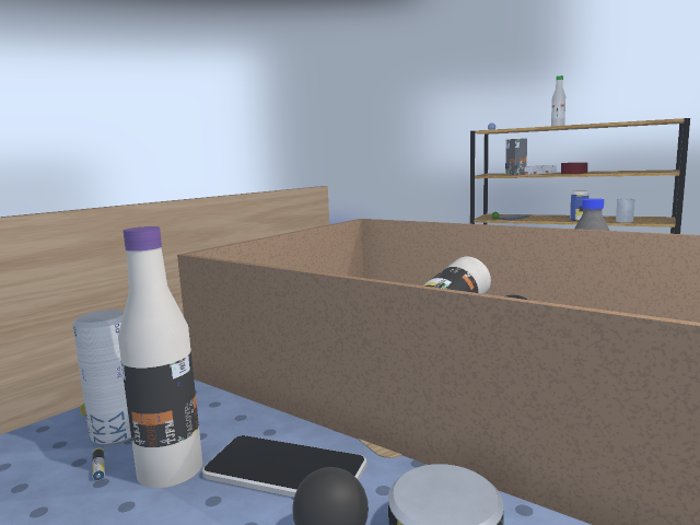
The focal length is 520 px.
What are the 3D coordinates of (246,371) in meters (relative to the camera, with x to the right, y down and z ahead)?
(-0.125, 0.131, 0.630)

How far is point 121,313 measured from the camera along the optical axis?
0.547 meters

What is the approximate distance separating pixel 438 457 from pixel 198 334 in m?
0.351

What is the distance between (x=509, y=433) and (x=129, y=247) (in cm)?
35.4

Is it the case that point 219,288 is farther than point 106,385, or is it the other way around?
point 219,288

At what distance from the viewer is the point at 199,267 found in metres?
0.649

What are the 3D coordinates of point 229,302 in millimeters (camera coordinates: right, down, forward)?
(-145, 48, 626)

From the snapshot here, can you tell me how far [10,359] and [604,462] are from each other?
847mm

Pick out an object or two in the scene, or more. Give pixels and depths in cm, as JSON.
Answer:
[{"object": "bottle", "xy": [158, 369], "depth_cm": 45.0}, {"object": "battery", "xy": [97, 464], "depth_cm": 49.3}, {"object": "can", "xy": [102, 375], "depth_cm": 52.6}, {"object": "phone", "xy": [276, 464], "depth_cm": 48.5}]

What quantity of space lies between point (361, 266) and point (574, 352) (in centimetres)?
62.0

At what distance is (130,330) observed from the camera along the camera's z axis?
0.446 m

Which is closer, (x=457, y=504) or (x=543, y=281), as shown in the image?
(x=457, y=504)

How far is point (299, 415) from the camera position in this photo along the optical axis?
58.6cm

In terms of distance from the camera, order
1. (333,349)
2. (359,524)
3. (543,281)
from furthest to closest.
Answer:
(543,281) → (333,349) → (359,524)

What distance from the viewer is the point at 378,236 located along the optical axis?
956 mm

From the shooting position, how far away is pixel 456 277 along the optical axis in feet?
2.162

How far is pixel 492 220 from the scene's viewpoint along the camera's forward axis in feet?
8.299

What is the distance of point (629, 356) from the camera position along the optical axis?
1.195ft
